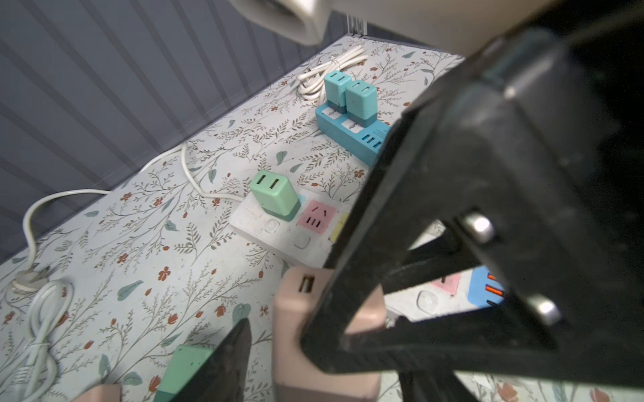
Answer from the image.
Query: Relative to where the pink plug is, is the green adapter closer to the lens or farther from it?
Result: farther
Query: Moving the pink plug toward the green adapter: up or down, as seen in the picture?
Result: up
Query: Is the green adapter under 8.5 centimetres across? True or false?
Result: true
